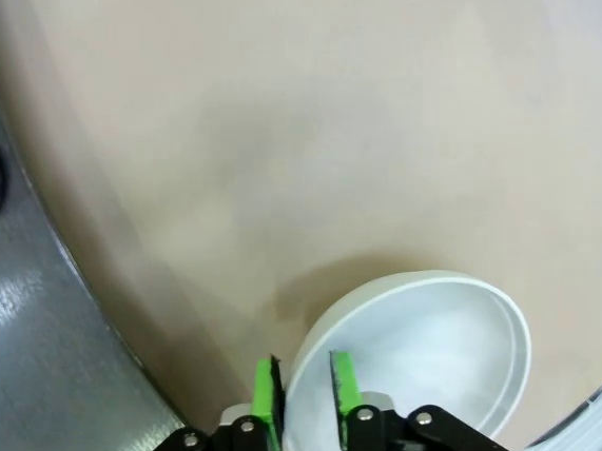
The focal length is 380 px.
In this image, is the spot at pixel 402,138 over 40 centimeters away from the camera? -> no
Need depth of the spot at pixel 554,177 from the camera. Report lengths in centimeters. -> 18.2 centimeters
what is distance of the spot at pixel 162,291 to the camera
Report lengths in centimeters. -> 16.3 centimeters
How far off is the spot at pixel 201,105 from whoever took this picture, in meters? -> 0.149 meters
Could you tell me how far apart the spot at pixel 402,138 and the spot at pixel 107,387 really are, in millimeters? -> 188 millimeters
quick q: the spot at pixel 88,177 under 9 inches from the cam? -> yes
